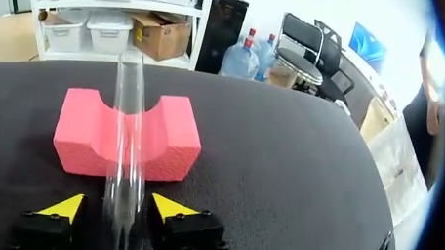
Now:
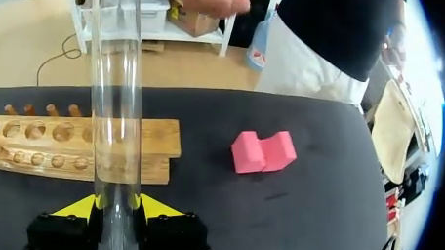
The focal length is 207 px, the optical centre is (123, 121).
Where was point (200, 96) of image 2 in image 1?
[62, 67]
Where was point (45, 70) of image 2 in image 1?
hidden
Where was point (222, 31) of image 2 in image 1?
[188, 56]
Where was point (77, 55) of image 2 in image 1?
hidden
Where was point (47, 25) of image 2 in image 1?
[18, 44]
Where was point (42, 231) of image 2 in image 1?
on the gripper
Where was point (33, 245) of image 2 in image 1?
on the gripper
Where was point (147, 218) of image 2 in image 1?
on the gripper
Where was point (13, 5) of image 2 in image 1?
out of view
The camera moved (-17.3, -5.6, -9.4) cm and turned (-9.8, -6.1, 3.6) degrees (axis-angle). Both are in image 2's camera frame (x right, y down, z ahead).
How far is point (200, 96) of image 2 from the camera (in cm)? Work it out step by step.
Same point in image 1: (62, 67)
Lens distortion: too large to triangulate
Depth ≈ 30.9 cm
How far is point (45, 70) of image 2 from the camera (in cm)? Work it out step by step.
Same point in image 1: hidden, so can't triangulate
Depth ≈ 155.9 cm
